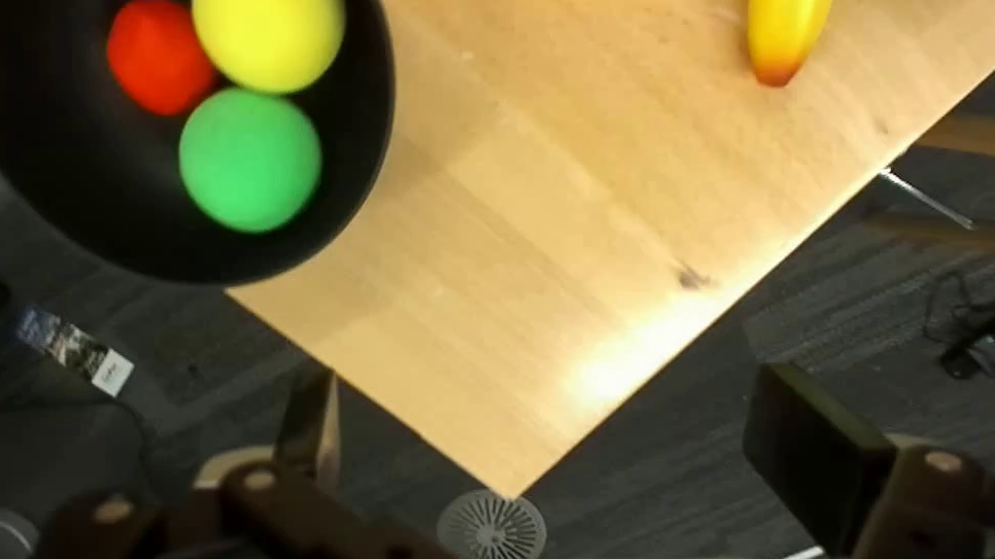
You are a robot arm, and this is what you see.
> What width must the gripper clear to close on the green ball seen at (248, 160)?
6.0 centimetres
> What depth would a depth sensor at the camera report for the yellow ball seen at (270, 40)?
28.8 centimetres
